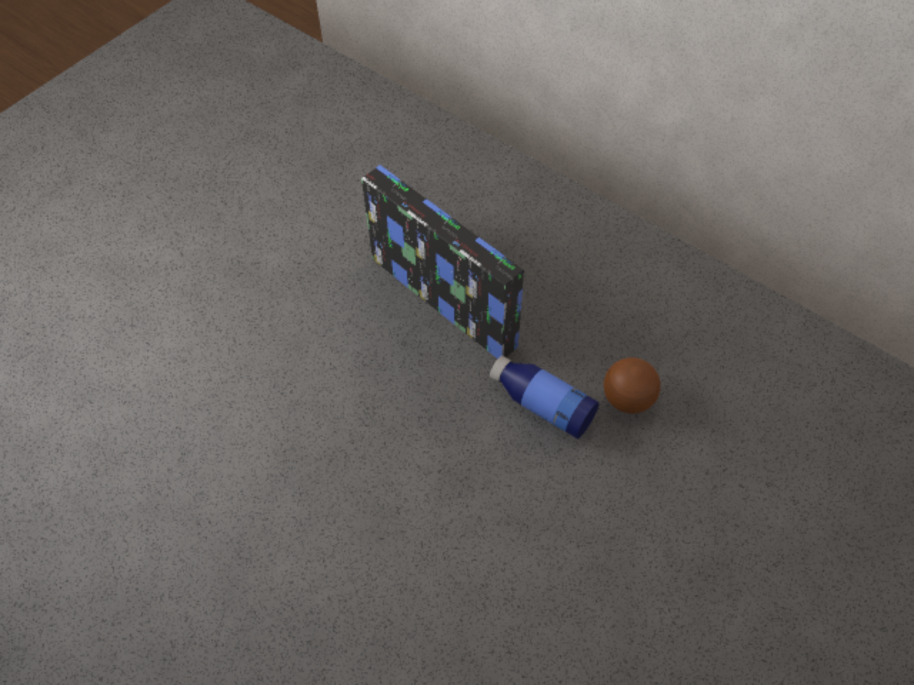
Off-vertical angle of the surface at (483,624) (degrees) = 90
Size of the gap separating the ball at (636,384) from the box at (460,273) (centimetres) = 11.9
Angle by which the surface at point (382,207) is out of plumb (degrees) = 0
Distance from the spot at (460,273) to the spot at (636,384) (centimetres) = 24.2
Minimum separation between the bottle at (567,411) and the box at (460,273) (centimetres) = 1.0
